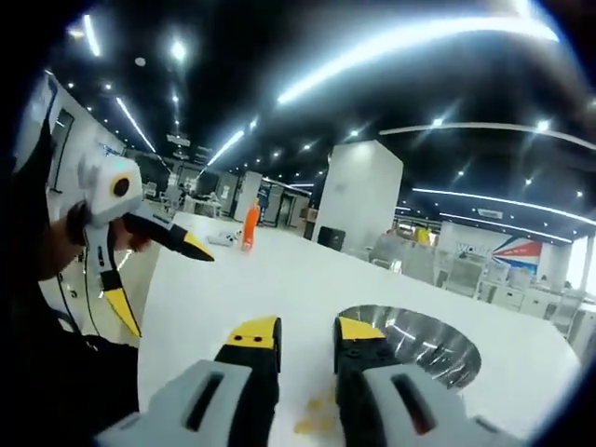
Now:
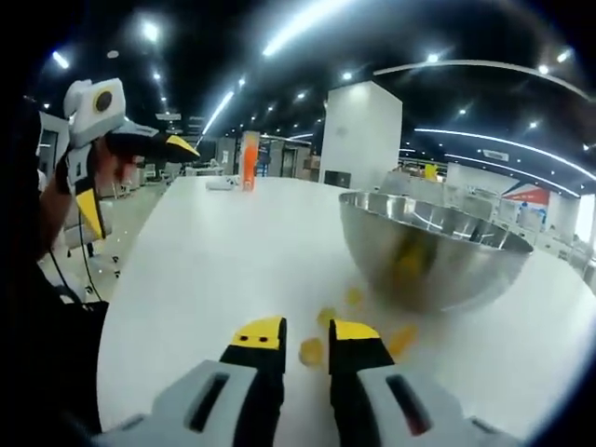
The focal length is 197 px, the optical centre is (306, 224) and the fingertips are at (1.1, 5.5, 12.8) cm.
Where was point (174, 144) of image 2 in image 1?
[191, 244]
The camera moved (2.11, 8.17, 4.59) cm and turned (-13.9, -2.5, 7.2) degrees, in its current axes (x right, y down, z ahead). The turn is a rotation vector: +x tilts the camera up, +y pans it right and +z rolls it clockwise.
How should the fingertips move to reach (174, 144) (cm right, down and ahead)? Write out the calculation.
In image 1: (191, 244)
Lens distortion: too large to triangulate
Estimated depth: about 17.4 cm
Right of the camera: about -15.1 cm
Down from the camera: about -9.1 cm
From the fingertips = (right, down, depth) - fingertips = (-15.1, -9.1, 17.4) - (1.1, 5.5, 12.8) = (-16.2, -14.6, 4.6) cm
Between the fingers? no
